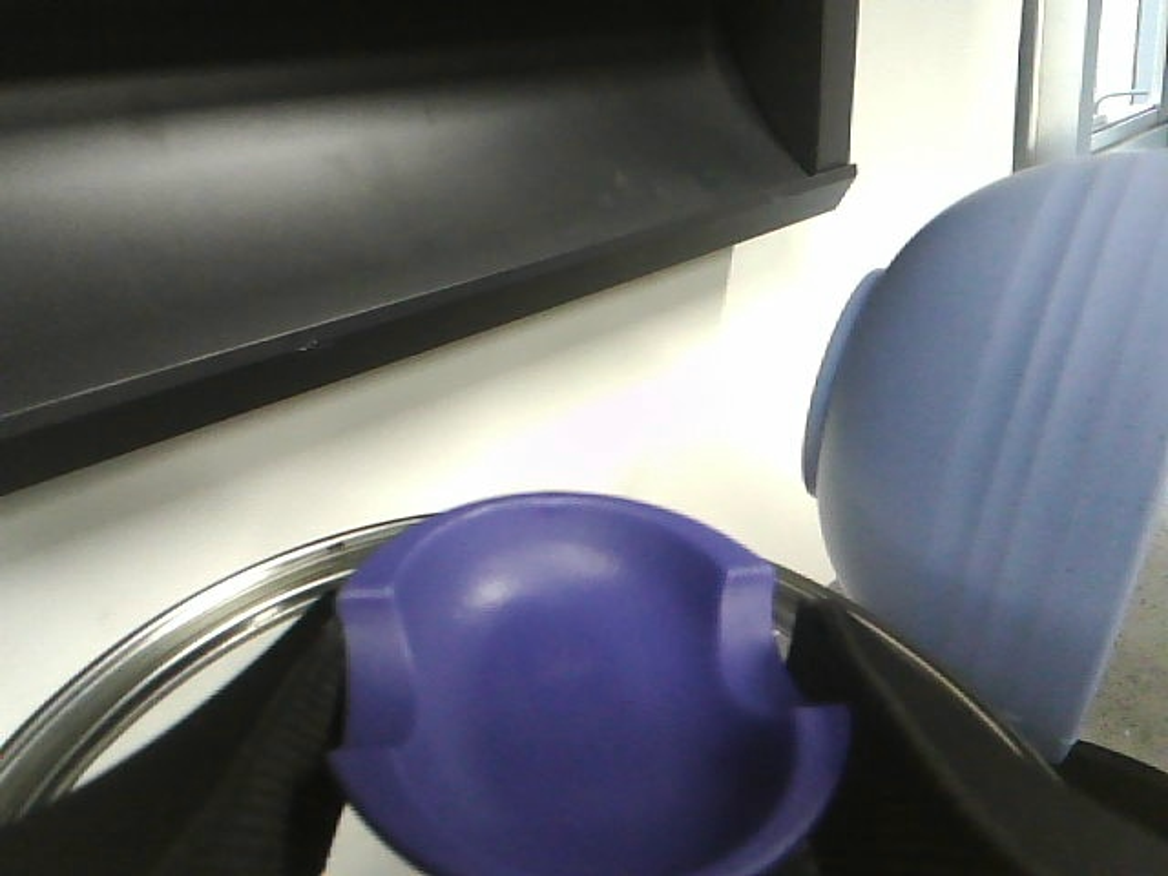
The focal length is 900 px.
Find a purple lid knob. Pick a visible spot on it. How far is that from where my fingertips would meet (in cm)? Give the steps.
Where the fingertips would meet: pixel (582, 657), depth ≈ 11.6 cm
Purple lid knob: pixel (573, 698), depth ≈ 10.0 cm
Ahead = object depth − fingertip depth = 10.0 − 11.6 = -1.6 cm
Right of the fingertips ≈ -0.1 cm
Down from the fingertips ≈ 0.0 cm
Straight-line distance = √(ahead² + right² + down²) = √((-1.6)² + (-0.1)² + 0.0²) = 1.6 cm
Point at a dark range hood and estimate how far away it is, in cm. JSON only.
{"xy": [265, 199], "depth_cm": 28.8}
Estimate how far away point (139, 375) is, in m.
0.244
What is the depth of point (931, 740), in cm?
8.0
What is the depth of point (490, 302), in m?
0.324
